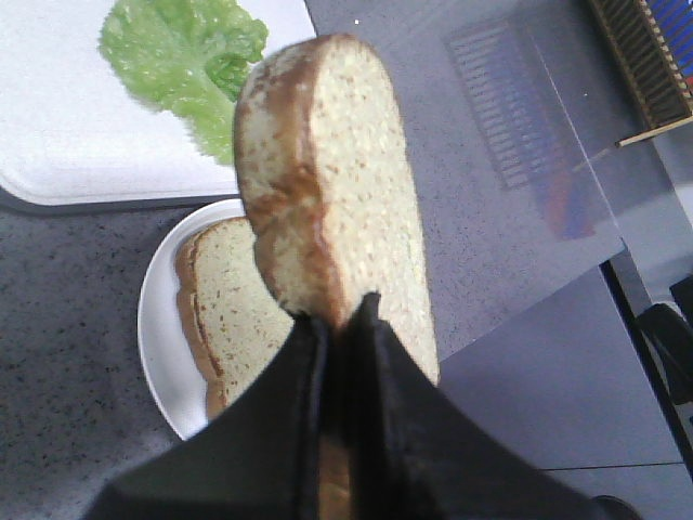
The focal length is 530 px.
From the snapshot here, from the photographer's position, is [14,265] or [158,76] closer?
[14,265]

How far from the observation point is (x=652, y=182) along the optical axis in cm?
127.6

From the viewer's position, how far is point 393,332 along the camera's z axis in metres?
0.112

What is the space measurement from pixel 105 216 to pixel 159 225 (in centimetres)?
3.4

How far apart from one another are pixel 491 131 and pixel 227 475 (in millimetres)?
740

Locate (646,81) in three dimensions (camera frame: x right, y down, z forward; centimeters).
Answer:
(72.4, -37.3, 129.5)

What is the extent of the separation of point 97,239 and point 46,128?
0.232ft

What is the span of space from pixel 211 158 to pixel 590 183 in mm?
786

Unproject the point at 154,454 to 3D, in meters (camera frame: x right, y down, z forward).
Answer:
(-0.107, 0.121, 0.296)

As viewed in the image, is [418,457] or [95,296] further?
[95,296]

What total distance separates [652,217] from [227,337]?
3.697 feet

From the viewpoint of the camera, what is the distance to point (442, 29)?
2.459 ft

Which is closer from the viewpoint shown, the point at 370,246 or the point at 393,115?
the point at 370,246

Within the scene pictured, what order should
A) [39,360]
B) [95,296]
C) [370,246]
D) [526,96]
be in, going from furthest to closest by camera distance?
1. [526,96]
2. [95,296]
3. [39,360]
4. [370,246]

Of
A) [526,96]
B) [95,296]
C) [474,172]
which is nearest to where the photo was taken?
[95,296]

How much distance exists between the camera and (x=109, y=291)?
1.017ft

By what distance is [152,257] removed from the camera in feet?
1.099

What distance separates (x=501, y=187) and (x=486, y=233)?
3.91 inches

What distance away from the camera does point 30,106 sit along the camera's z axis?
0.309m

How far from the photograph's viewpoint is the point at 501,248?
0.652 meters

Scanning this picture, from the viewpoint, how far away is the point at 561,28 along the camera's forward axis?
1181 mm

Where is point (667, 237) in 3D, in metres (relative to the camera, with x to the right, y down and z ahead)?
(0.712, 0.004, 1.192)

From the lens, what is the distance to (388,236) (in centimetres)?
14.6
